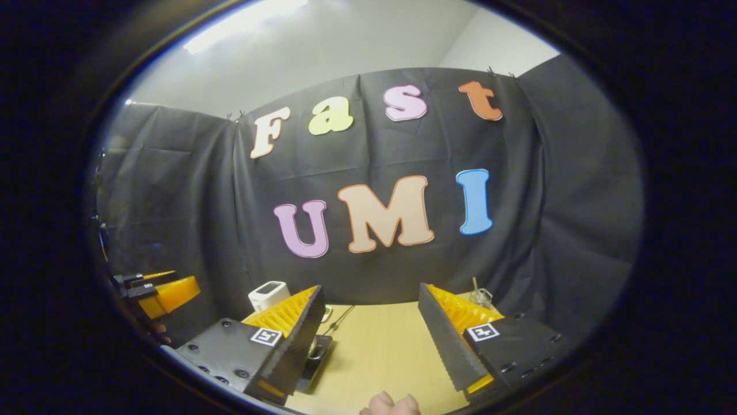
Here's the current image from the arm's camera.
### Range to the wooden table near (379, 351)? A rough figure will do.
Around 18 inches

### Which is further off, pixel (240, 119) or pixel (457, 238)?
Pixel (240, 119)

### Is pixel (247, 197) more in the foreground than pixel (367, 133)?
No

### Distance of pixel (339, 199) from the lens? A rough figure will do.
Around 30 inches

